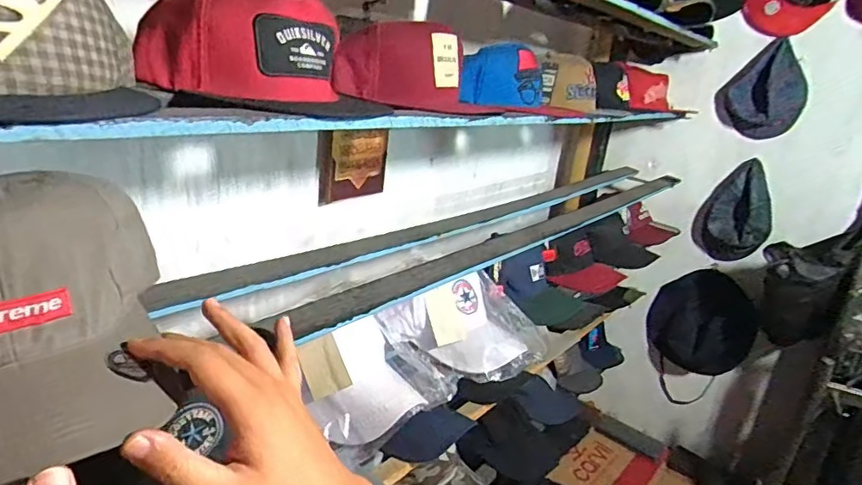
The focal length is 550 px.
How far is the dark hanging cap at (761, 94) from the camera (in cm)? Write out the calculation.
Endpoints: (722, 124), (796, 55)
True size ~ 24.2 cm
Apparent size = sqrt((796 - 722)**2 + (124 - 55)**2) = 101 px
Distance from the camera = focal length * true size / apparent size = 550 * 24.2 / 101 = 131.8 cm
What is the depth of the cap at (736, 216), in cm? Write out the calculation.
Endpoints: (740, 163), (740, 259)
True size ~ 24.4 cm
Apparent size = 259 - 163 = 96 px
Distance from the camera = focal length * true size / apparent size = 550 * 24.4 / 96 = 139.8 cm
